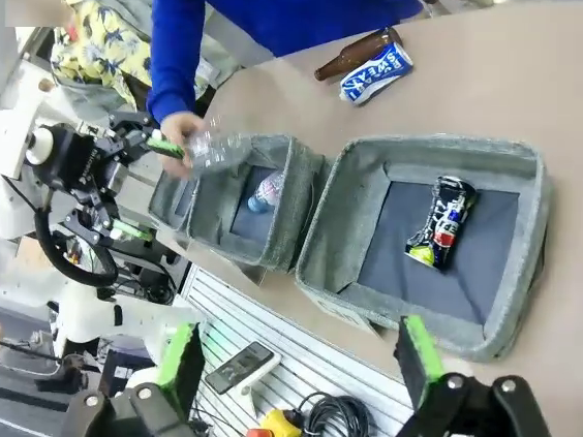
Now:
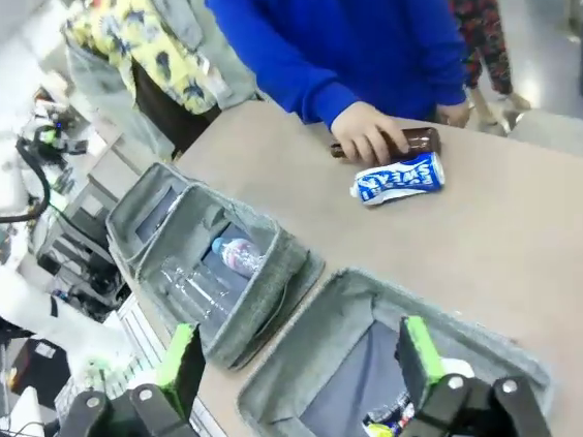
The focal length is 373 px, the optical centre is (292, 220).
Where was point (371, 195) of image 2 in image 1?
[358, 93]
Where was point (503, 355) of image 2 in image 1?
[490, 150]
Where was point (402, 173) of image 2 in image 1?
[375, 66]
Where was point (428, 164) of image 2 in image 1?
[393, 52]
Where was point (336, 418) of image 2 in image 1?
[386, 270]
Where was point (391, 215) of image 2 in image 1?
[378, 103]
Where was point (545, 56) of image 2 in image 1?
out of view
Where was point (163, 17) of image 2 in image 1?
[137, 28]
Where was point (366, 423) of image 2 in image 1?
[408, 250]
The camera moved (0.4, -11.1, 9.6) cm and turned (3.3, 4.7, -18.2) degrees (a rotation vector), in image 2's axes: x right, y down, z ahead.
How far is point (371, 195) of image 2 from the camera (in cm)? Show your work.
Same point in image 1: (358, 93)
Lens distortion: too large to triangulate
Estimated depth ≈ 54.8 cm
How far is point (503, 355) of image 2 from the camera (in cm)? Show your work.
Same point in image 1: (490, 150)
Lens distortion: too large to triangulate
Estimated depth ≈ 28.4 cm
